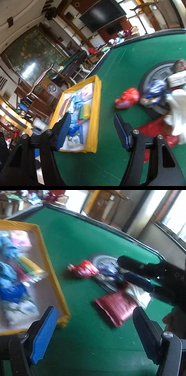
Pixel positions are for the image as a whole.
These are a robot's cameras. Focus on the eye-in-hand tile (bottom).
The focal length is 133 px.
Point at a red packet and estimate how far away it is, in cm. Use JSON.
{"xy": [82, 267], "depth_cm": 33.0}
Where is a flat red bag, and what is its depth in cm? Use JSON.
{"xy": [116, 306], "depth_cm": 28.4}
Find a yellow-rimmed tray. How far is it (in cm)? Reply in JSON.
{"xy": [39, 259], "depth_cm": 28.6}
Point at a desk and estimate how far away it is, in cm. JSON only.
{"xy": [96, 343], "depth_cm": 22.8}
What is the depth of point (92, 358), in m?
0.200
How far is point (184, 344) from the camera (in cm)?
6.3
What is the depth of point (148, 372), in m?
0.208
